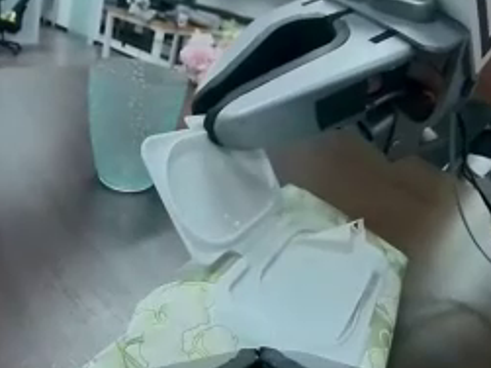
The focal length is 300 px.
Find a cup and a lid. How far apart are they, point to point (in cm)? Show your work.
Cup: pixel (135, 98), depth ≈ 19.7 cm
Lid: pixel (214, 192), depth ≈ 14.0 cm
Gap across the image ≈ 9.5 cm
Depth gap = 19.7 - 14.0 = 5.7 cm
Total distance = √(gap across the image² + depth gap²) = √(9.5² + 5.7²) = 11.1 cm
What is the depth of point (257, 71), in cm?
15.5
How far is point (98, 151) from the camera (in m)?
0.222
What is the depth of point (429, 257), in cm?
31.4
